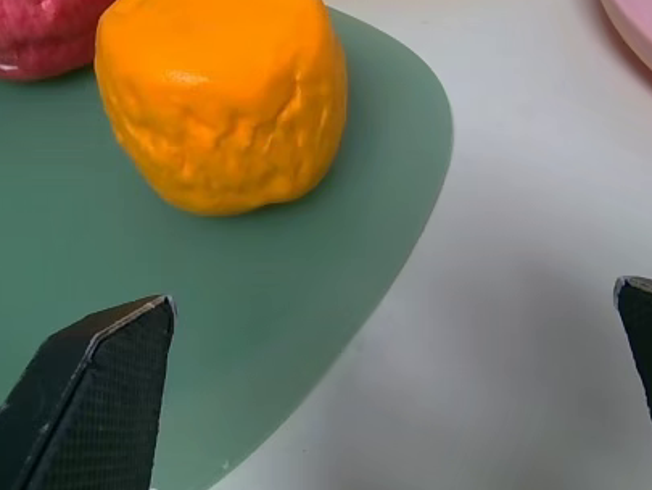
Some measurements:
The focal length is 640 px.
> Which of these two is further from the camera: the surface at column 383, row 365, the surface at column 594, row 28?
the surface at column 594, row 28
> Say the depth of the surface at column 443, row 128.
0.209 m
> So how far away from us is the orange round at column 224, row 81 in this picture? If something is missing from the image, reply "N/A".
0.150 m
